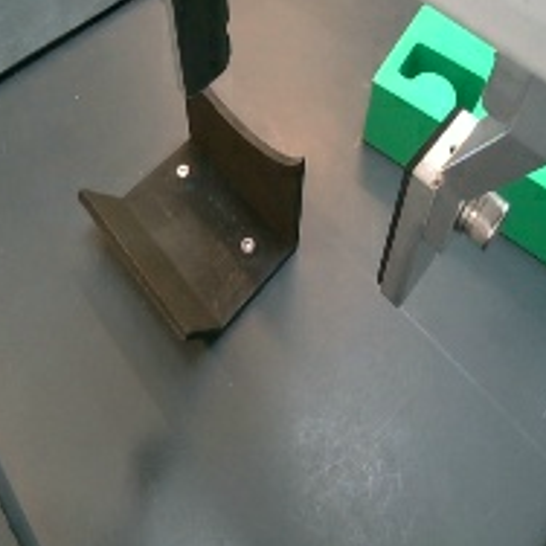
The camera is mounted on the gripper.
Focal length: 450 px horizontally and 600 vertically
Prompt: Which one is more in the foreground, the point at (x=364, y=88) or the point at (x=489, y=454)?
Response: Of the point at (x=364, y=88) and the point at (x=489, y=454), the shallower in depth is the point at (x=489, y=454).

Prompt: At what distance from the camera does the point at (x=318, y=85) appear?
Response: The depth of the point at (x=318, y=85) is 0.420 metres.

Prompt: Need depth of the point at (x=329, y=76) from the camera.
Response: In camera coordinates, the point at (x=329, y=76) has a depth of 0.425 metres.

